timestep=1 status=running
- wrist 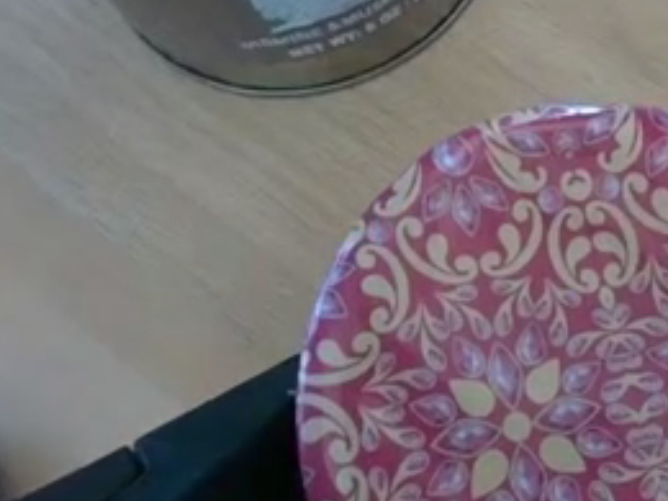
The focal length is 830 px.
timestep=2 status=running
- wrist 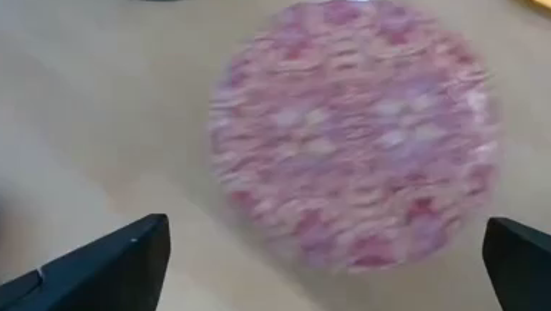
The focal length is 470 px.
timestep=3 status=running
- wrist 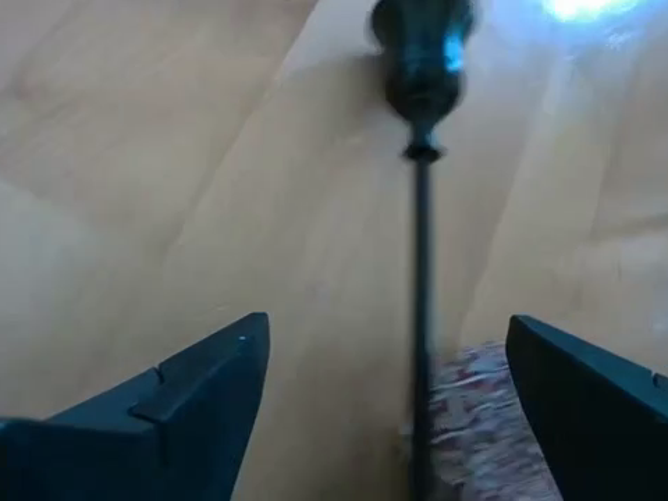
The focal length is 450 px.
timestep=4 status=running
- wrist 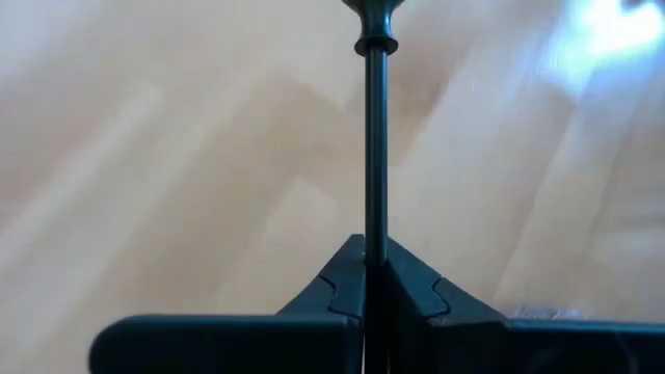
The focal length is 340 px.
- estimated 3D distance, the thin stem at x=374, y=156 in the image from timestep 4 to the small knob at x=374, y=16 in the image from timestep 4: 37 mm
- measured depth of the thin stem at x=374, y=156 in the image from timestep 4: 86 mm
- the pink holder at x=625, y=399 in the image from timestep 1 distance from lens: 74 mm
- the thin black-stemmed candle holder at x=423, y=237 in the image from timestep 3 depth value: 123 mm
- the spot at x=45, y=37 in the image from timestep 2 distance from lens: 311 mm
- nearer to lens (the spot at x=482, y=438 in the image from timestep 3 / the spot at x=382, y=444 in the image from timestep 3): the spot at x=482, y=438 in the image from timestep 3
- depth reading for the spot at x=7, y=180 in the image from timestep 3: 101 mm
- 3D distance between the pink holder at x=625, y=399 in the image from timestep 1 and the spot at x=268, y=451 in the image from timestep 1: 35 mm
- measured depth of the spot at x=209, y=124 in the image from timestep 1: 158 mm
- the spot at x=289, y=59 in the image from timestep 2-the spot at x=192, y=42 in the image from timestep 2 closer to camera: the spot at x=289, y=59 in the image from timestep 2
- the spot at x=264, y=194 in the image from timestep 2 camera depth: 100 mm
